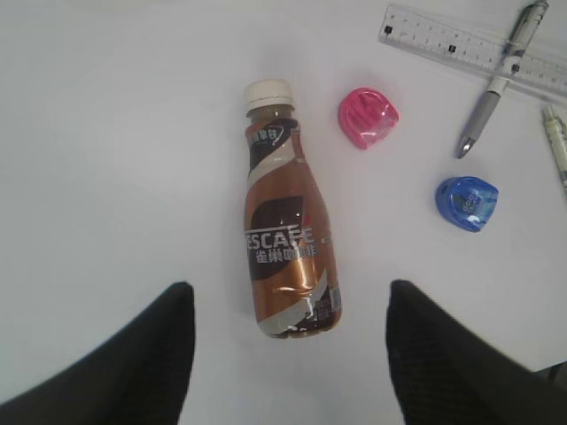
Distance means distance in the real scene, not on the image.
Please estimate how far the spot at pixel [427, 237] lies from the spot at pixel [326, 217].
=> 3.8 in
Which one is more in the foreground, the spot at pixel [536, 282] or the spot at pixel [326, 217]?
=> the spot at pixel [326, 217]
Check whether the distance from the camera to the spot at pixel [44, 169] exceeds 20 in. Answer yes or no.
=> no
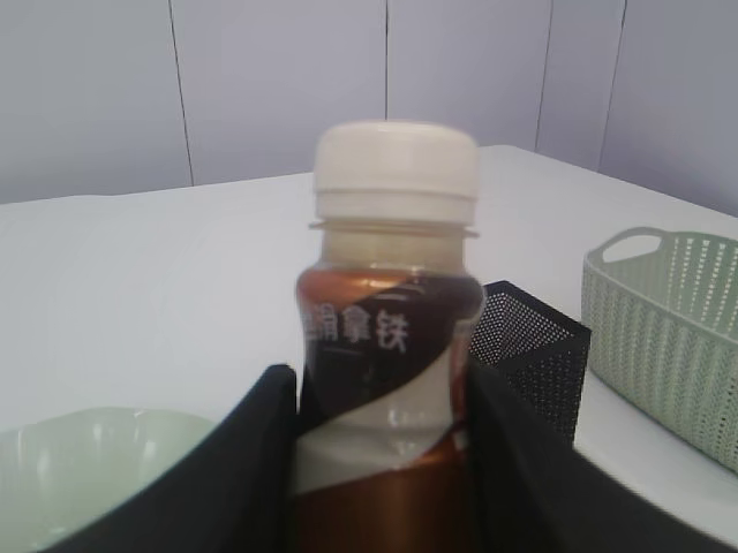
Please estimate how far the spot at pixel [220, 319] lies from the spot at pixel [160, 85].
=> 19.9 in
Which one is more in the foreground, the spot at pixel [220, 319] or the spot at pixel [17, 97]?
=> the spot at pixel [220, 319]
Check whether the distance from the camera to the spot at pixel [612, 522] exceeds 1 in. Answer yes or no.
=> yes
